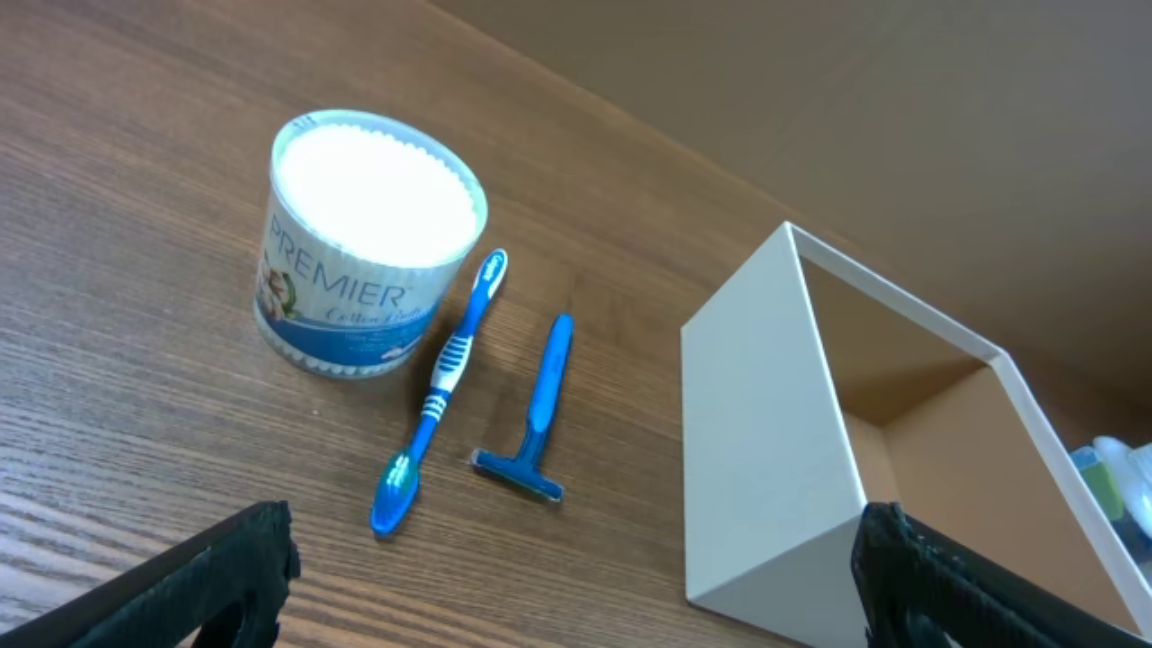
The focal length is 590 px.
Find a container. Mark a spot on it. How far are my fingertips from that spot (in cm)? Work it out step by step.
Where the fingertips would meet: at (571, 532), depth ≈ 9.5 cm
Container: at (346, 306), depth ≈ 21.7 cm
Ahead = object depth − fingertip depth = 21.7 − 9.5 = 12.2 cm
Right of the fingertips ≈ -8.5 cm
Down from the fingertips ≈ -4.1 cm
Distance = √(ahead² + right² + down²) = √(12.2² + (-8.5)² + (-4.1)²) = 15.4 cm
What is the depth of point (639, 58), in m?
0.56
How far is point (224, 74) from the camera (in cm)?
33.5
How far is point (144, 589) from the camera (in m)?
0.07
